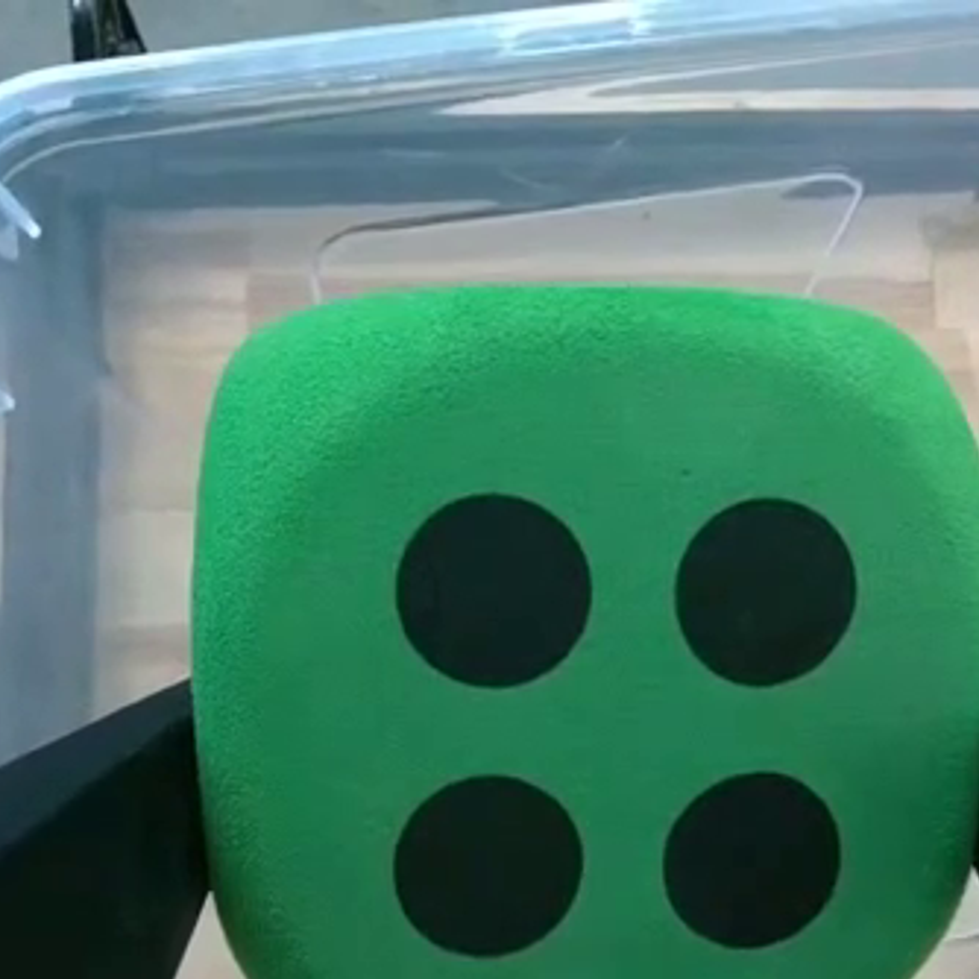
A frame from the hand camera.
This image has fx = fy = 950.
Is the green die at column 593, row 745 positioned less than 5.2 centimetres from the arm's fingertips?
yes
